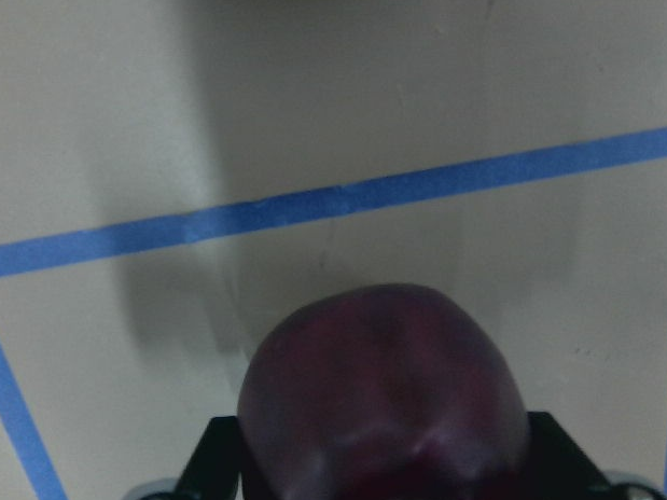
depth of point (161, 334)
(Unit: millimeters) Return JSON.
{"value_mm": 158}
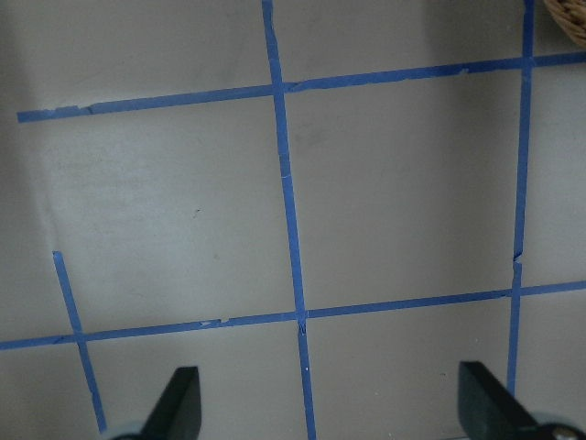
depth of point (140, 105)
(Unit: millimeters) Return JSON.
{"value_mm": 402}
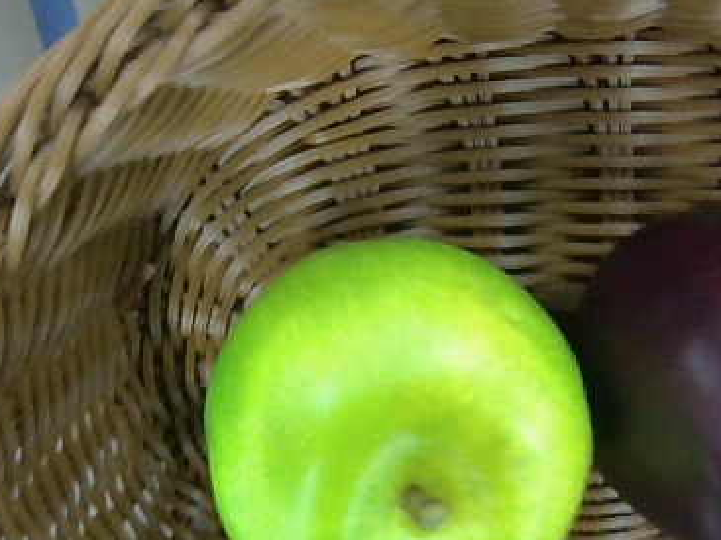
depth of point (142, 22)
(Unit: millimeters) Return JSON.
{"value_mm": 155}
